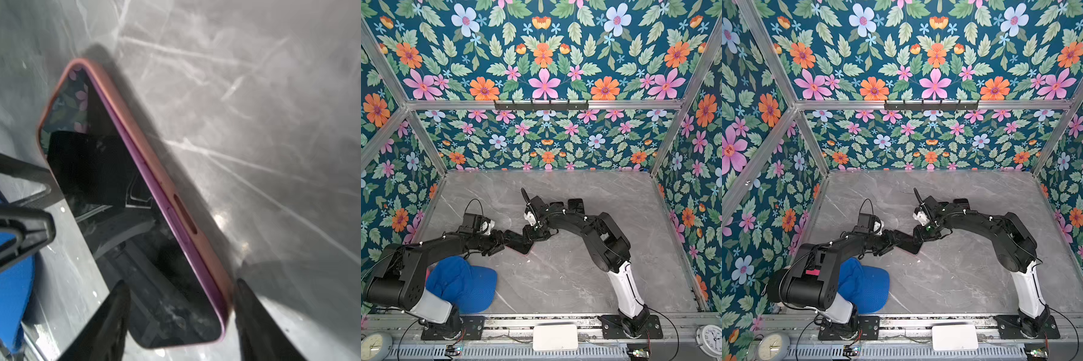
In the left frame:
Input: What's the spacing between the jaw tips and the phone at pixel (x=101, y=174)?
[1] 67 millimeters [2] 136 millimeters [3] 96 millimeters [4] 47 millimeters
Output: [1]
